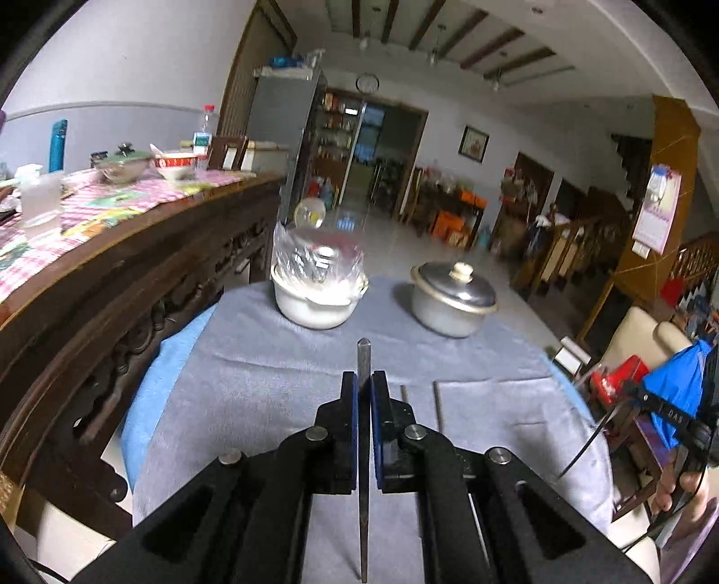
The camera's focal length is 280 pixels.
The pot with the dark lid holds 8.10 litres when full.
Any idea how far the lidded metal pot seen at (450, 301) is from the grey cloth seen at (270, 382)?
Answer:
36.4 cm.
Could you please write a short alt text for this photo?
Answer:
A black gripper holds a thin stick over a cloth-covered table in a cluttered home.
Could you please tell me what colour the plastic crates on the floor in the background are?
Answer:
The crates are orange.
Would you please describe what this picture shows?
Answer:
The picture shows a household room with two pots on a covered table, a carved wooden table on the left holding bowls and bottles, and a doorway and stairs in the background.
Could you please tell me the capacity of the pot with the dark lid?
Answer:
The pot with the dark lid has a capacity of 8.10 litres.
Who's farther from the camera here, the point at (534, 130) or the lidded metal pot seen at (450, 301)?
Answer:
The point at (534, 130).
